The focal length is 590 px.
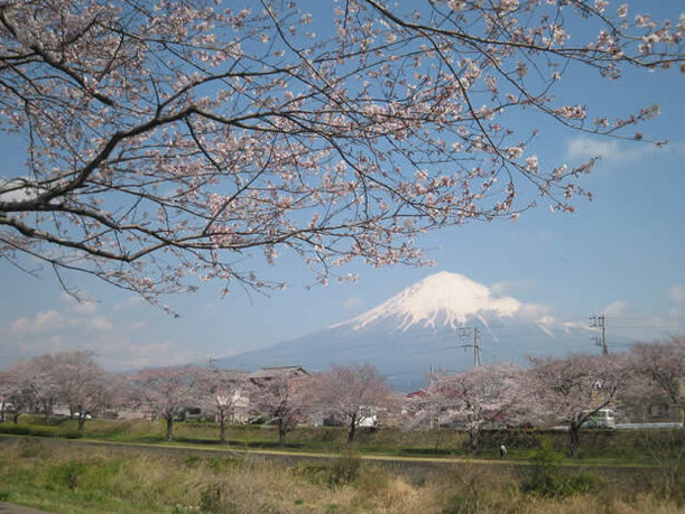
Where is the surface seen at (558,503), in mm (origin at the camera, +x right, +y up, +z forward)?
(4525, -5159, 12189)

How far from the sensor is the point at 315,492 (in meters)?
16.0

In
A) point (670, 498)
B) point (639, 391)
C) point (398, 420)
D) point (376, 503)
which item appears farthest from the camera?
point (398, 420)

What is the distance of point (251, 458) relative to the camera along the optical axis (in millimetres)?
15746

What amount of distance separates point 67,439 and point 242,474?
35514mm

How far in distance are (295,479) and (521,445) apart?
26.9 m

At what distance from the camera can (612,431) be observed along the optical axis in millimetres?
36912

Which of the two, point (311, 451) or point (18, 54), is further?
point (311, 451)

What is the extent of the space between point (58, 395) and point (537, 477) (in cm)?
6054

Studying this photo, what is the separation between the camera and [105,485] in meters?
14.2

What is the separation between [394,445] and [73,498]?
34.2 meters

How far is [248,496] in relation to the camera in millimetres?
12337

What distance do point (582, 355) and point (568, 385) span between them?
2.79 meters

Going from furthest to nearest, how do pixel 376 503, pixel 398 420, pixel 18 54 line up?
1. pixel 398 420
2. pixel 376 503
3. pixel 18 54

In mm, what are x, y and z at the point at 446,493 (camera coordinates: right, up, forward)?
(2256, -5118, 12636)

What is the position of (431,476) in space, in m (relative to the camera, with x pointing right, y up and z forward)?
(2.39, -5.93, 15.76)

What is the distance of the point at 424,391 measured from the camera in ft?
151

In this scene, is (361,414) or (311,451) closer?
(311,451)

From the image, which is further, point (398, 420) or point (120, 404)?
point (120, 404)

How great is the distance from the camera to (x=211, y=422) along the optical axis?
60.5m

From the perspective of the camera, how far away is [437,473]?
15.2 m

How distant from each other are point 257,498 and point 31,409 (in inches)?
2812

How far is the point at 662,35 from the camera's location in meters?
4.29
